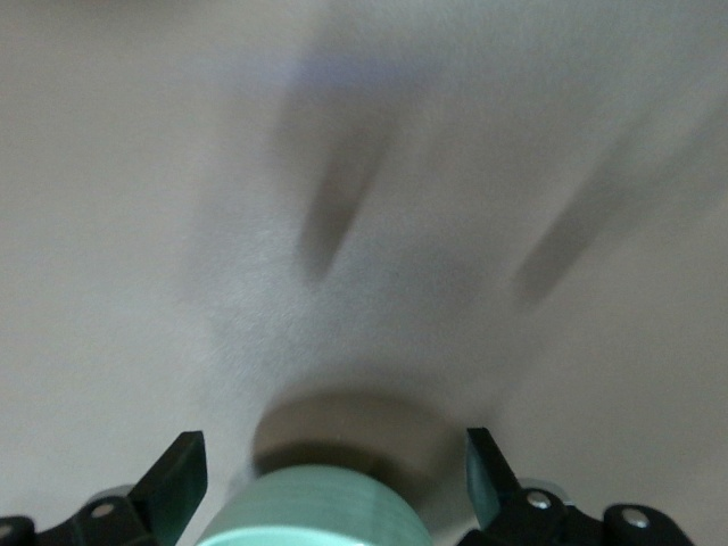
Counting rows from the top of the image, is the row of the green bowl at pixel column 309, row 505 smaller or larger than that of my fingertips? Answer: larger
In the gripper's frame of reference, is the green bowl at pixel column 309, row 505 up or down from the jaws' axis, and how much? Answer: 2.0 in down
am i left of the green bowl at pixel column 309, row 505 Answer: no
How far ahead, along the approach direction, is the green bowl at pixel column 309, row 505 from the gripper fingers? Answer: 1.2 in
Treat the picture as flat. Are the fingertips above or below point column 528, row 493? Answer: above
